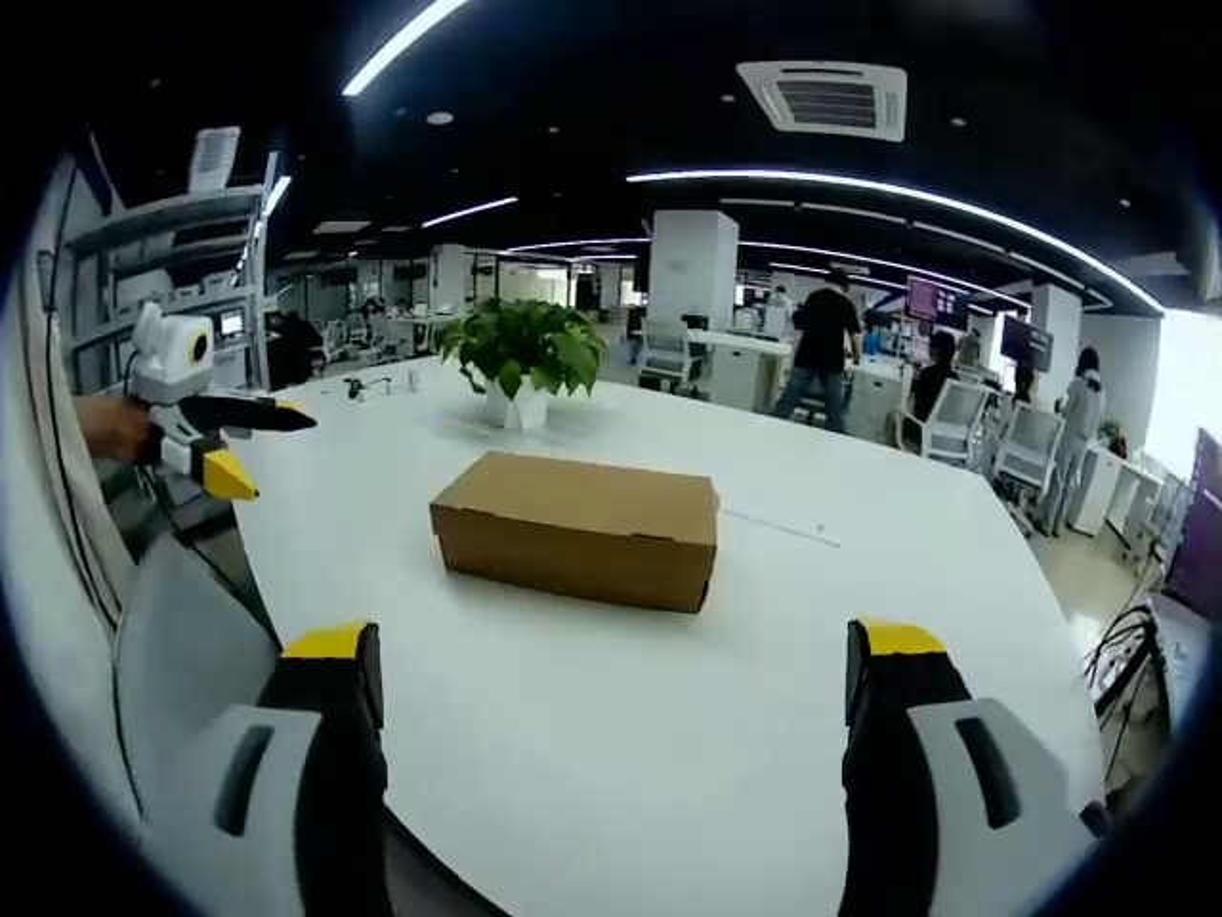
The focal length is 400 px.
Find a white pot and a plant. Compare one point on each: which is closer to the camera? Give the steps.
White pot: pixel (524, 411), depth ~ 88.5 cm
Plant: pixel (541, 342), depth ~ 79.9 cm
Depths: 79.9 < 88.5
Closer to the camera: plant
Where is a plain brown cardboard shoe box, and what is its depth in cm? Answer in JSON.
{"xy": [583, 530], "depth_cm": 37.3}
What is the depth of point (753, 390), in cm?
317.3
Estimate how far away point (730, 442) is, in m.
0.896
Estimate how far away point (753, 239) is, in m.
5.584
